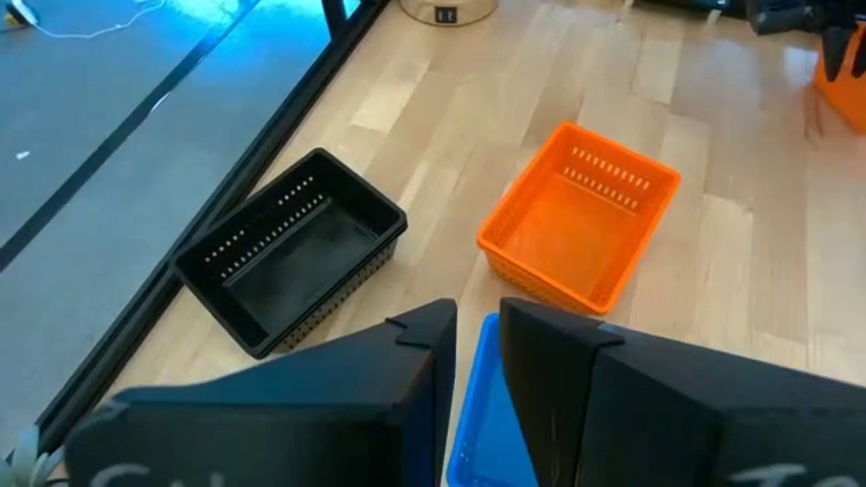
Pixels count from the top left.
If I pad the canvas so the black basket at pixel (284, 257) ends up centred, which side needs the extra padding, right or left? Left.
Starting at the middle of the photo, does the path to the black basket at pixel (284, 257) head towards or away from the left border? Towards.
